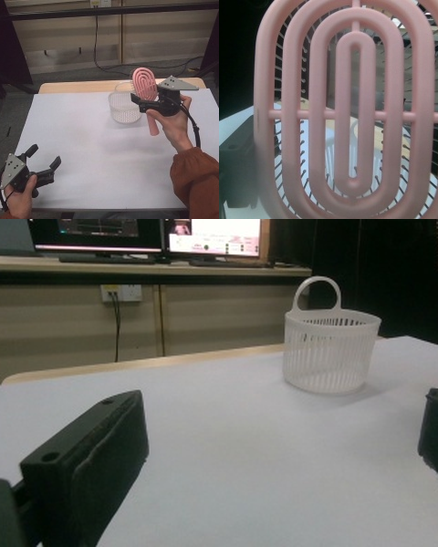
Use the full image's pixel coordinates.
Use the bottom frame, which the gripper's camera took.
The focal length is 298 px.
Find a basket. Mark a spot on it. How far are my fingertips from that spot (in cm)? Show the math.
Where the fingertips would meet: pixel (279, 402), depth ≈ 11.4 cm
Basket: pixel (331, 348), depth ≈ 36.4 cm
Forward = object depth − fingertip depth = 36.4 − 11.4 = 25.0 cm
Right of the fingertips ≈ 8.6 cm
Down from the fingertips ≈ -5.1 cm
Distance = √(forward² + right² + down²) = √(25.0² + 8.6² + (-5.1)²) = 26.9 cm
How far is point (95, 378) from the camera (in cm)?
40.0
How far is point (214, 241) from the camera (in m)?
1.772
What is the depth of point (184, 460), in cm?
26.2
